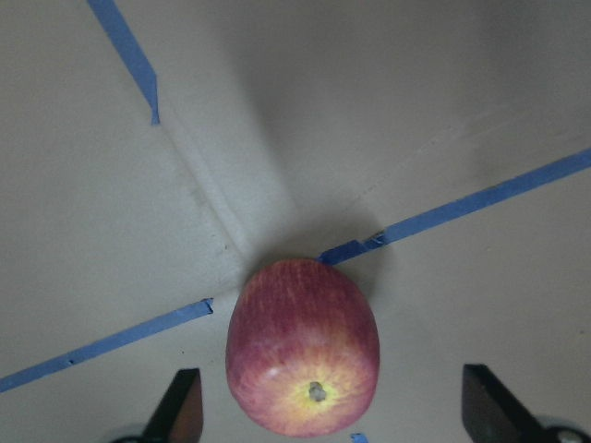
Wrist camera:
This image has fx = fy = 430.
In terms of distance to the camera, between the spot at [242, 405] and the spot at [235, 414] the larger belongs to the spot at [235, 414].
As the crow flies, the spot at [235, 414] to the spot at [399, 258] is 15 centimetres.
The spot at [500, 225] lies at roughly 22 centimetres from the camera.
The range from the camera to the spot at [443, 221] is 22 centimetres.
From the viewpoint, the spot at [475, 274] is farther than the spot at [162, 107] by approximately 4 centimetres.
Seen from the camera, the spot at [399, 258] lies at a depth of 23 centimetres.
